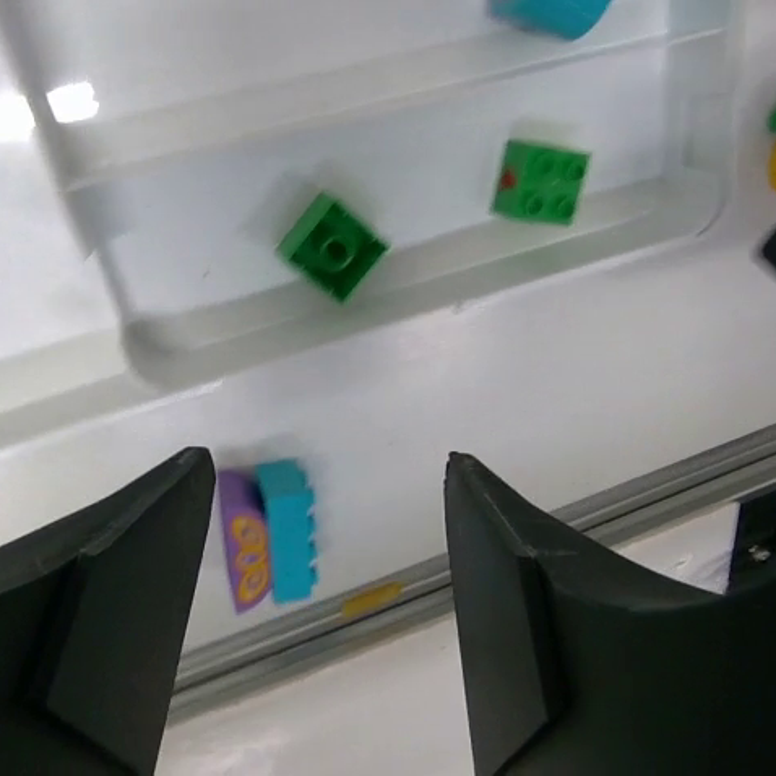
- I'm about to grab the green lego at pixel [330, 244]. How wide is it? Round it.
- 3 cm
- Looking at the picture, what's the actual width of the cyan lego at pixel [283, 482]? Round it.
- 2 cm
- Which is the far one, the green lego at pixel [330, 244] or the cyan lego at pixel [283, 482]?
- the cyan lego
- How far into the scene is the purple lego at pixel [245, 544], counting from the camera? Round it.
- 29 cm
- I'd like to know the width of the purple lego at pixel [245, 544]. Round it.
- 2 cm
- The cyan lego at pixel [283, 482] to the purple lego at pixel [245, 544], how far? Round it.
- 3 cm
